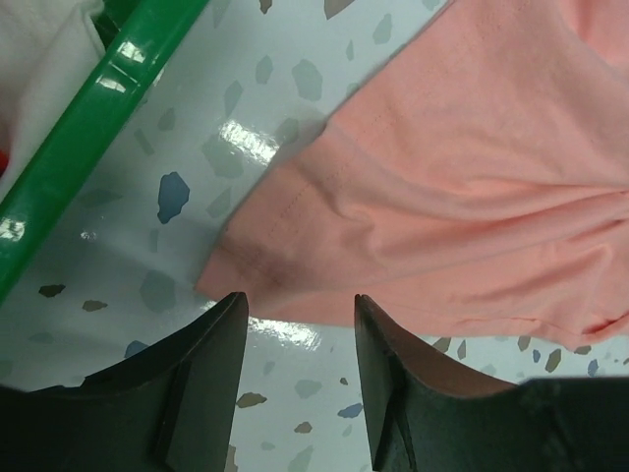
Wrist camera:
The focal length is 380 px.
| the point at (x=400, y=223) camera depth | 20 centimeters |
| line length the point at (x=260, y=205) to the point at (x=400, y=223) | 8 centimeters |
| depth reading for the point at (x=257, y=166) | 17 centimeters |
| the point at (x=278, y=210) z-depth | 18 centimeters |
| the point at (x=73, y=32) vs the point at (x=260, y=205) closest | the point at (x=73, y=32) |
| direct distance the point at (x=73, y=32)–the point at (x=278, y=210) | 10 centimeters |
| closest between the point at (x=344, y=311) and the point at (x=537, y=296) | the point at (x=344, y=311) |
